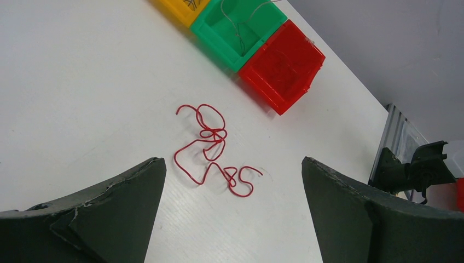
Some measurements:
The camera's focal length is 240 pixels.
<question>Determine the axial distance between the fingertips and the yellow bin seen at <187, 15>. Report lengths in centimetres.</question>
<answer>Approx. 36.1 cm</answer>
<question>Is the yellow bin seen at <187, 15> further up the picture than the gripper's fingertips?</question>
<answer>Yes</answer>
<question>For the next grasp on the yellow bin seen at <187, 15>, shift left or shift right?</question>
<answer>Left</answer>
